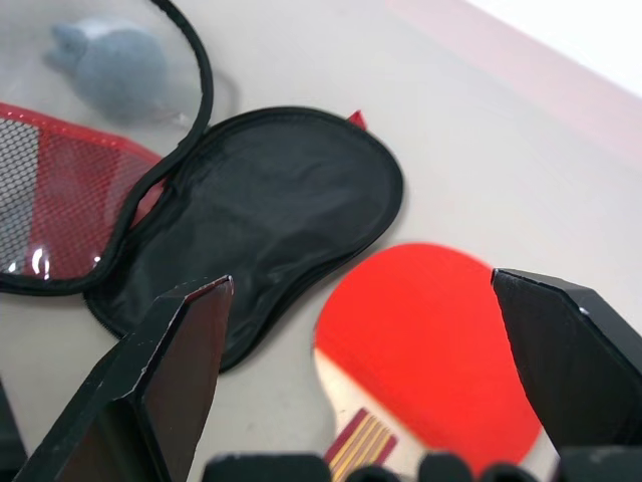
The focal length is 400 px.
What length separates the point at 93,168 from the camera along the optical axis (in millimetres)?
269

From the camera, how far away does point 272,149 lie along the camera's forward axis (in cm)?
32.3

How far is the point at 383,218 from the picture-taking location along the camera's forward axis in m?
0.297

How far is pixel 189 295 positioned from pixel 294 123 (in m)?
0.286

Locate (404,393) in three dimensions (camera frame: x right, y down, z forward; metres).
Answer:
(0.050, 0.085, 0.220)

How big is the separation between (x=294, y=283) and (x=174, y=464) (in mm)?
186

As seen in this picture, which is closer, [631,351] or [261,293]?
[631,351]

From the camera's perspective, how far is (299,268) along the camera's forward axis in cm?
25.7

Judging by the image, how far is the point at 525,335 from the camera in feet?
0.290

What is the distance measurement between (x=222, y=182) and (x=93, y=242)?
0.096m

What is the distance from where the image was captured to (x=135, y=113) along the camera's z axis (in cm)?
32.1

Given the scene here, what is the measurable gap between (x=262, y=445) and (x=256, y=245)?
0.119 m

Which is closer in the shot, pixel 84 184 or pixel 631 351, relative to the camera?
pixel 631 351

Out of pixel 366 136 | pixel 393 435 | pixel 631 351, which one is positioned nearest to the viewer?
pixel 631 351

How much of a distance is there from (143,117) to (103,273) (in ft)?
0.481

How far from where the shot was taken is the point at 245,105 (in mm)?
354

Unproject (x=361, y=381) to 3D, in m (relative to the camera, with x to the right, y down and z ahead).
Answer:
(0.026, 0.078, 0.220)

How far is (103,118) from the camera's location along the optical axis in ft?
1.025

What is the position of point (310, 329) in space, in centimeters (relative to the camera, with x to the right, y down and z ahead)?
(-0.3, 5.3, 23.8)

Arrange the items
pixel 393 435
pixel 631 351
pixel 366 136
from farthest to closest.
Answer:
1. pixel 366 136
2. pixel 393 435
3. pixel 631 351

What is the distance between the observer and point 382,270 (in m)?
0.265

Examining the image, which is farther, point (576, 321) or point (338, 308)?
point (338, 308)

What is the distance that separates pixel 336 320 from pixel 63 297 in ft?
0.532
